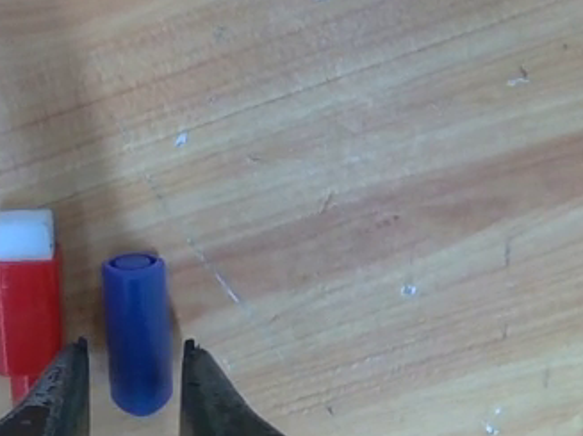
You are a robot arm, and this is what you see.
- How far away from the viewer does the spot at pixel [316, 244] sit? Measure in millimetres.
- around 157 millimetres
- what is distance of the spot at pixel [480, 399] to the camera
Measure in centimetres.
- around 17.6 centimetres
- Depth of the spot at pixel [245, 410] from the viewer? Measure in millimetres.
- around 109 millimetres
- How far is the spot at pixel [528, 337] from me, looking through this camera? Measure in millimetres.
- around 174 millimetres
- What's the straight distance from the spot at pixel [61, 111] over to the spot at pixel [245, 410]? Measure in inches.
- around 2.6 inches
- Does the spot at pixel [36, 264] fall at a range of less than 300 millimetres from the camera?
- yes
